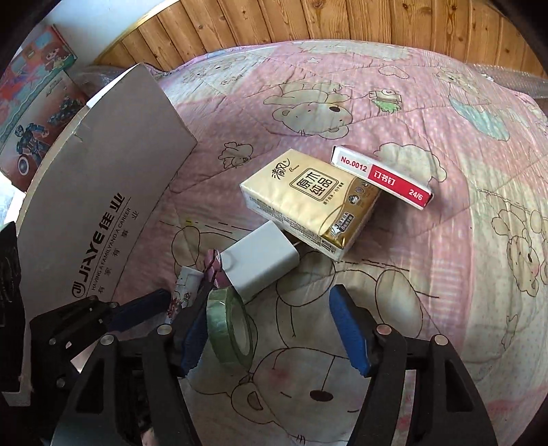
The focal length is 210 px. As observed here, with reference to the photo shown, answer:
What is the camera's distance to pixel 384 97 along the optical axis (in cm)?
17.8

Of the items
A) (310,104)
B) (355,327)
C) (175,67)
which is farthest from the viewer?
(175,67)

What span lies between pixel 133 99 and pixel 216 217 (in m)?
0.14

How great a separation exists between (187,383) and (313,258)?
131 mm

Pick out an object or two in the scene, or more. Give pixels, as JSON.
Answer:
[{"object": "green tape roll", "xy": [231, 326]}, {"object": "bed", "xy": [445, 103]}]

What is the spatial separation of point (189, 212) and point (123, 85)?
137 millimetres

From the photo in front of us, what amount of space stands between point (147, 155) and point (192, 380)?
19.8 cm

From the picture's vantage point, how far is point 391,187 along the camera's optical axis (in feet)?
0.35

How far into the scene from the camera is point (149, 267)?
165mm

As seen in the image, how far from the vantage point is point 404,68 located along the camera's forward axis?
19.0cm

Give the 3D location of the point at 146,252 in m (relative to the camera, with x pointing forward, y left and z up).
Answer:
(0.173, 0.118, -0.026)

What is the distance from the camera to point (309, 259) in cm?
13.0

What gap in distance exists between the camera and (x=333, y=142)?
0.553ft

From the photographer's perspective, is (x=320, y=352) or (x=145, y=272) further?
(x=145, y=272)

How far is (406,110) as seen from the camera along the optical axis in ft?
0.53

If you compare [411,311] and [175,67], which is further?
[175,67]

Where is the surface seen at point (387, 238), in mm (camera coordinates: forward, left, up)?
(122, -75, -9)

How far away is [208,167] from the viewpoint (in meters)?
0.20
